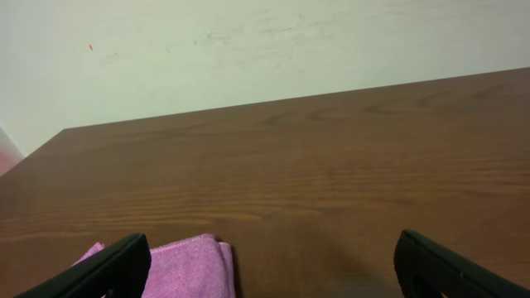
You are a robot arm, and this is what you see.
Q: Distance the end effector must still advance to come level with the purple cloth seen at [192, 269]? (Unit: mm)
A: approximately 98 millimetres
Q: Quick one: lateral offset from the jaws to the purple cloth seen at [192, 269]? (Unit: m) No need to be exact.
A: left: 0.07 metres
